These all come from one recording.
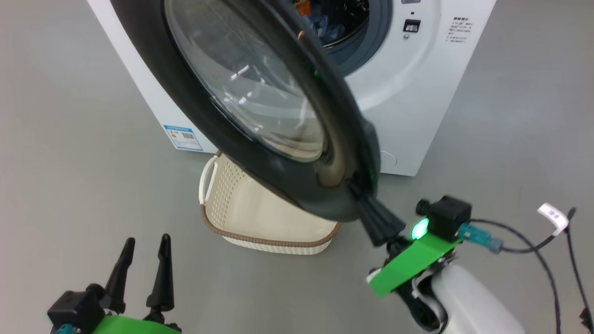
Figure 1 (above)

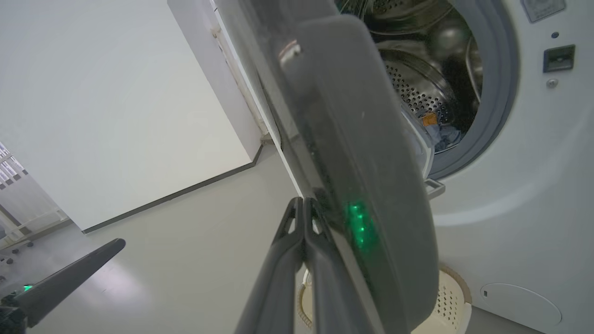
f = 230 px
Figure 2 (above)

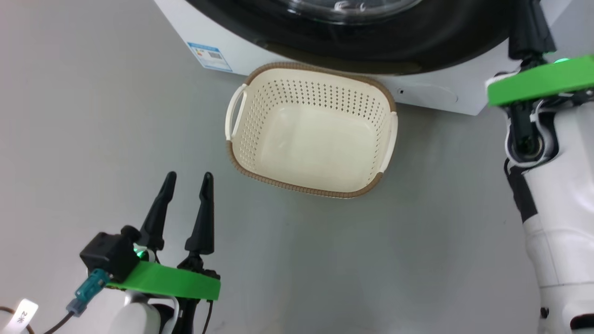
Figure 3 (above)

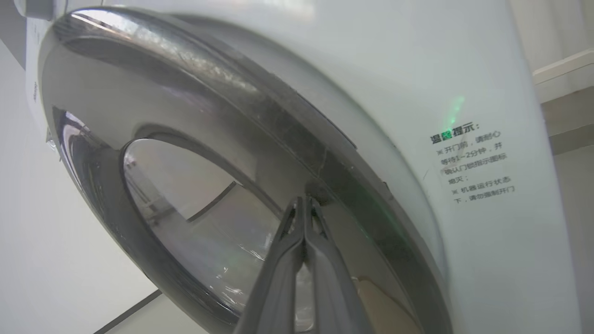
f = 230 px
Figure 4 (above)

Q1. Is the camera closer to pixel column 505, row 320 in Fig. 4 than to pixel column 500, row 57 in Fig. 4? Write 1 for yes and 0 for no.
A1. 0

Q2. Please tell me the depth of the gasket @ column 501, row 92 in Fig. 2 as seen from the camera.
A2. 23.0 centimetres

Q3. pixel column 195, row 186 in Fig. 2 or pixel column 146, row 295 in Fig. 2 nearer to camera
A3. pixel column 146, row 295 in Fig. 2

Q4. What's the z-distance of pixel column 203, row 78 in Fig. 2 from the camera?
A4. 126.9 centimetres

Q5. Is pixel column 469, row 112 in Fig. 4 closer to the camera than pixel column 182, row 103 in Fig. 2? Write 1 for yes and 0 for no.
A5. 1

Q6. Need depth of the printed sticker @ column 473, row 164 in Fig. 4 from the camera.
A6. 9.5 centimetres

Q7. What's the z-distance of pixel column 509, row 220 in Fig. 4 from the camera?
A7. 9.8 centimetres

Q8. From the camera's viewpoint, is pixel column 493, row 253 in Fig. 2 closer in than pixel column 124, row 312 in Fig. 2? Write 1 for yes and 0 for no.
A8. 1

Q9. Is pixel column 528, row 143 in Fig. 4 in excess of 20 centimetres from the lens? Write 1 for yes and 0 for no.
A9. 0

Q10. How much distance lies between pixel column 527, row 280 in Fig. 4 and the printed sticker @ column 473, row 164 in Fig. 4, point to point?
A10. 7.0 centimetres

